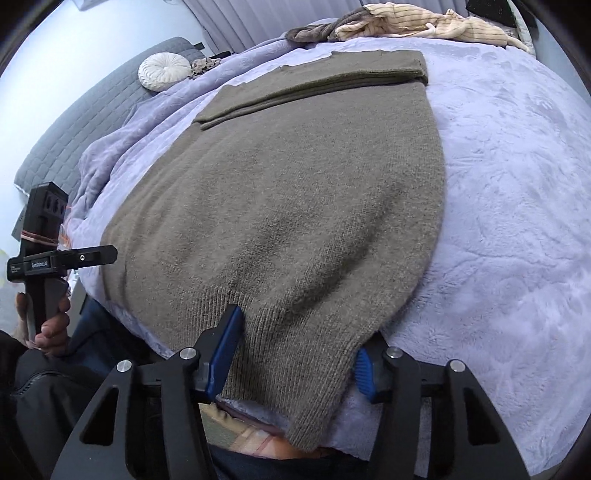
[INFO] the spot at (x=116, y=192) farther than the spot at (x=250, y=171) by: 0.224 m
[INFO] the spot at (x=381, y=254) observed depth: 0.101 m
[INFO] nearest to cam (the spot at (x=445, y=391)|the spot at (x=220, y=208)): the spot at (x=445, y=391)
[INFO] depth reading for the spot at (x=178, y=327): 0.131 m
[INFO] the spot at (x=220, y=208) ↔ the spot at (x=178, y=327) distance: 0.092 m
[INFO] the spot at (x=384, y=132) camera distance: 0.141 m
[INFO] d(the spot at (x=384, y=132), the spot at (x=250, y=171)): 0.112 m
